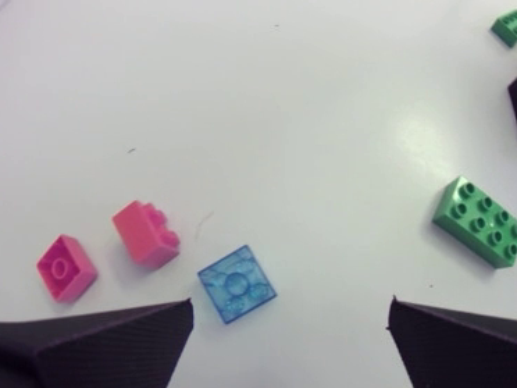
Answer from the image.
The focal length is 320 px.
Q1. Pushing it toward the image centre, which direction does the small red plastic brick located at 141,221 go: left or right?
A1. right

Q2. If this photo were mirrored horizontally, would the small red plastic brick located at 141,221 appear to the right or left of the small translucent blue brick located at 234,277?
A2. right

